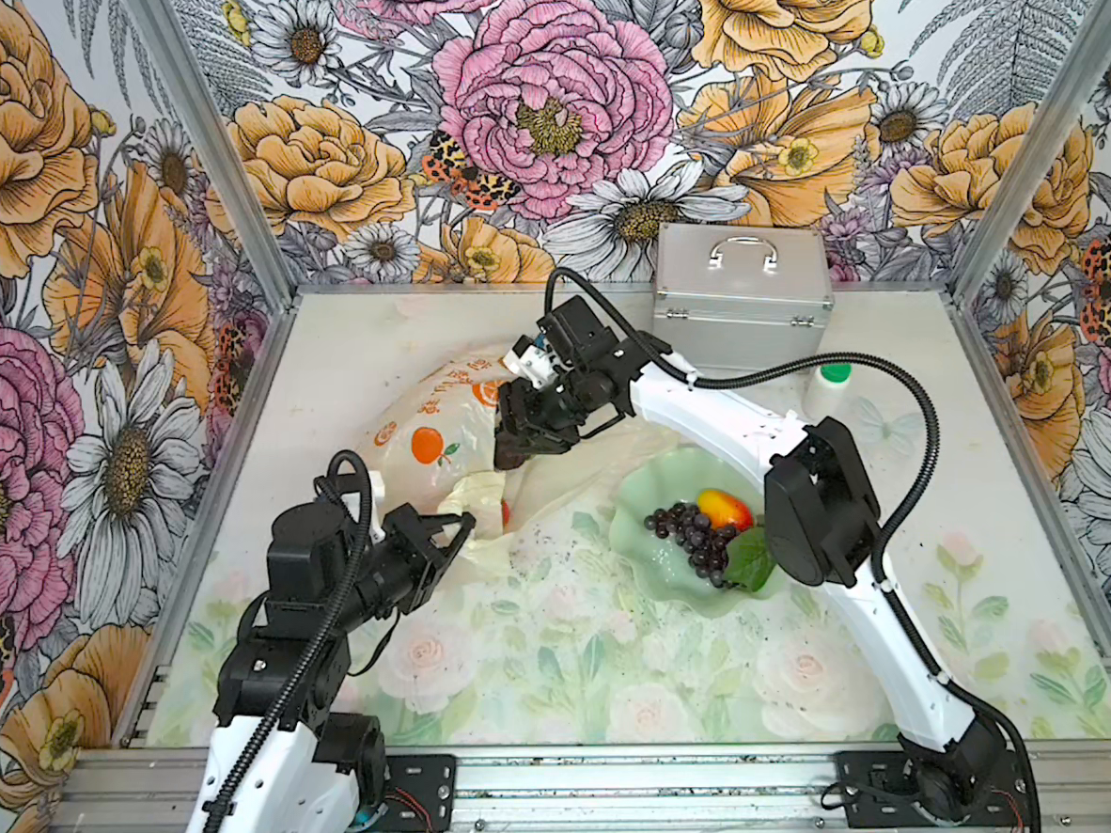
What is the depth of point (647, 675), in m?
0.836
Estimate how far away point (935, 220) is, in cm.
119.4
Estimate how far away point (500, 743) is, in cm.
78.9
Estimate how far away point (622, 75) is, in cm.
100.0
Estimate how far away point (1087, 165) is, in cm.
98.2
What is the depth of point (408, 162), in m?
1.099
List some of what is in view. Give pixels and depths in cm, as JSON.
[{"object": "aluminium base rail", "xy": [525, 819], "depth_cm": 74.2}]
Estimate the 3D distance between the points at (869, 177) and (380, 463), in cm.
84.5
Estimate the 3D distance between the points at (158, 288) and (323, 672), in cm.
62.4
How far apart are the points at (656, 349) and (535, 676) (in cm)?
41.4
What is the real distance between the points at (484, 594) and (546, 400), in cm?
26.3
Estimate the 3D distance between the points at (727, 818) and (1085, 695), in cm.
44.1
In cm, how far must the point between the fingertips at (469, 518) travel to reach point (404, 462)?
11.5
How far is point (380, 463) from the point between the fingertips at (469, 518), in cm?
13.6
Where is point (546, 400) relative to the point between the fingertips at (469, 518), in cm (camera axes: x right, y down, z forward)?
7.8, -12.3, 7.4
